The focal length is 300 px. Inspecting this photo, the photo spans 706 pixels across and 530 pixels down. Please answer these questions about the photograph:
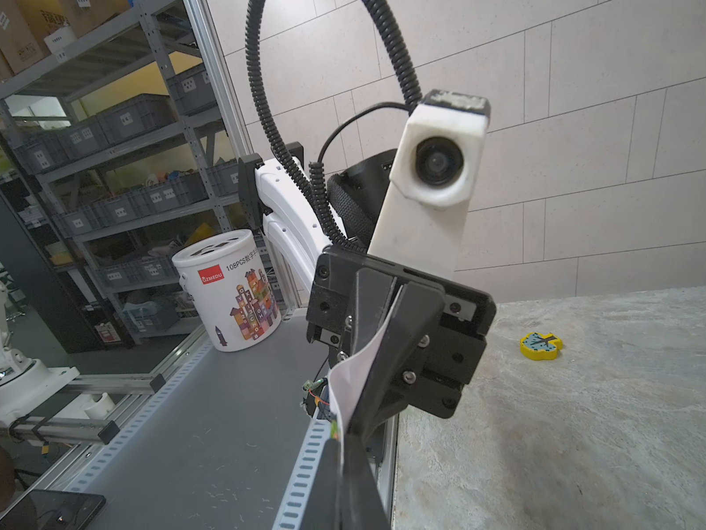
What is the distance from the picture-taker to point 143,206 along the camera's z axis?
1984 millimetres

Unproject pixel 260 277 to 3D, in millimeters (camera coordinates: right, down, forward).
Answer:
(-219, 30, 682)

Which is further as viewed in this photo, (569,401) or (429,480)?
(569,401)

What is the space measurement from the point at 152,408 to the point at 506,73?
0.878 metres

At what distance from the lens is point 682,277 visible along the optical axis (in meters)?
0.585

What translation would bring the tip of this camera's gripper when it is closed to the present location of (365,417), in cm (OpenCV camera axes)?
(0.8, -0.1, 2.0)

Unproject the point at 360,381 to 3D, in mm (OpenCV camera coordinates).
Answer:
(3, 43, 116)

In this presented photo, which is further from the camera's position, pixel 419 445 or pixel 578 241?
pixel 578 241

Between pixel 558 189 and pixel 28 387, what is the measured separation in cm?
121.3

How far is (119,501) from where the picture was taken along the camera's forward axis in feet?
1.307

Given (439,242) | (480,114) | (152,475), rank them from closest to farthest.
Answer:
(480,114)
(439,242)
(152,475)

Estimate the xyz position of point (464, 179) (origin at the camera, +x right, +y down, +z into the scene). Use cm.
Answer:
(4.8, -3.4, 13.4)

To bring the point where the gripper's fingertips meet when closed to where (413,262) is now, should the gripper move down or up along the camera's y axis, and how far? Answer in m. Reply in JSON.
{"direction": "up", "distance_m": 0.056}

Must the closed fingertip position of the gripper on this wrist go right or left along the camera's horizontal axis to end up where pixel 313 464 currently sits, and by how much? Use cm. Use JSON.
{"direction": "left", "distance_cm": 5.0}

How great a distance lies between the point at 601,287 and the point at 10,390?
1298mm

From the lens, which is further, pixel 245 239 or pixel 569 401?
pixel 245 239

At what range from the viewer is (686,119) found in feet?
1.661

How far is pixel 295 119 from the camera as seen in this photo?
646mm

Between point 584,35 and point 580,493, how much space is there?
0.595m

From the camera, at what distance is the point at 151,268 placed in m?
2.229

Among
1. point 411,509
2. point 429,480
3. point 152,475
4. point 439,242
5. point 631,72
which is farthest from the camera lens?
point 631,72

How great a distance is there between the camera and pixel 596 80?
20.21 inches

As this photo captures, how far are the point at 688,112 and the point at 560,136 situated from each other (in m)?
0.167

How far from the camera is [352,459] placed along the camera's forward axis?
0.074m

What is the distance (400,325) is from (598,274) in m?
0.677

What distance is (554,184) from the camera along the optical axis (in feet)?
1.900

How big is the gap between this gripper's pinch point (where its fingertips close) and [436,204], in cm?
10.5
